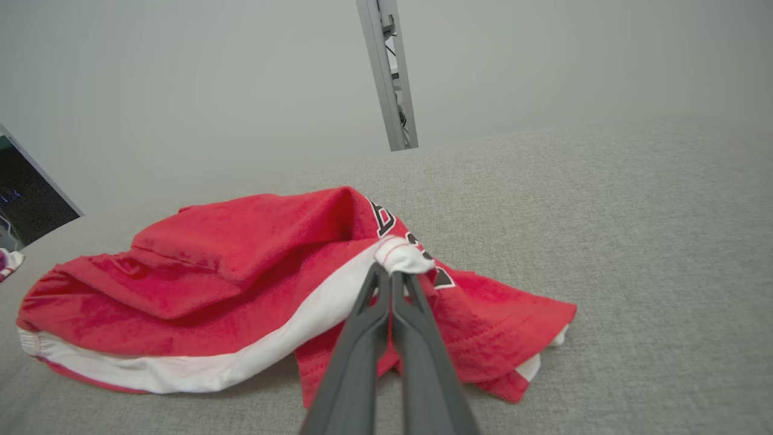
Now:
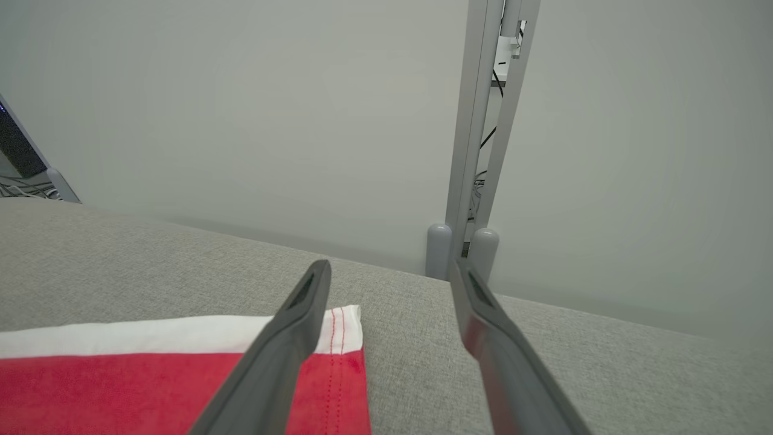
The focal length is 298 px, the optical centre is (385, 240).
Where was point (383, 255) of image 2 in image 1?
hidden
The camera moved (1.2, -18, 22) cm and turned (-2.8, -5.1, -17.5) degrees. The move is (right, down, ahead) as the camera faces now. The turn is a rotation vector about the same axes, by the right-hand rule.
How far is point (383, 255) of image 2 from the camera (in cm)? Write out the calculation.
Same point in image 1: hidden, so can't triangulate
Depth ~ 53.1 cm
